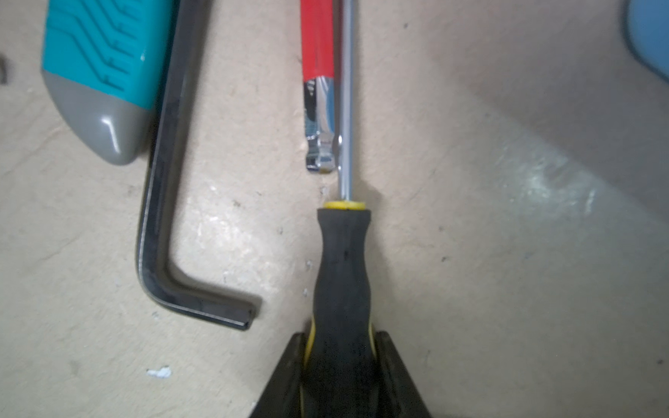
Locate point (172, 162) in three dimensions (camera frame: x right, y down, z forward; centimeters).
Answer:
(-5.7, -1.5, 9.1)

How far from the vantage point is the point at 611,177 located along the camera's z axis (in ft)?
0.291

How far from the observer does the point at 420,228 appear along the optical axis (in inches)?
3.69

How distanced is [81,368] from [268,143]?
0.373 ft

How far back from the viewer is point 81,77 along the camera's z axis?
78mm

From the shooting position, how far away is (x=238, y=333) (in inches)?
3.98

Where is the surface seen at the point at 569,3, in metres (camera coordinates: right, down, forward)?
(0.079, -0.064, 0.084)

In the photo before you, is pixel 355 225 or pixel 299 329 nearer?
pixel 355 225

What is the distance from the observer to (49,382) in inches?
4.20

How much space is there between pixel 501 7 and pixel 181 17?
105mm

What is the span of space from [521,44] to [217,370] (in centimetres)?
15.8

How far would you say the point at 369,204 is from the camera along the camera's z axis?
3.68 inches

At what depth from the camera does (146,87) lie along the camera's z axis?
0.271ft

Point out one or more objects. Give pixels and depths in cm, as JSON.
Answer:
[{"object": "black hex key", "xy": [164, 179], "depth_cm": 9.1}, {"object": "red hex key", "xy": [317, 29], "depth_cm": 7.9}]

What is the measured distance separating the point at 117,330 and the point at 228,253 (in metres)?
0.054

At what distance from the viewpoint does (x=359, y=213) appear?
0.260ft
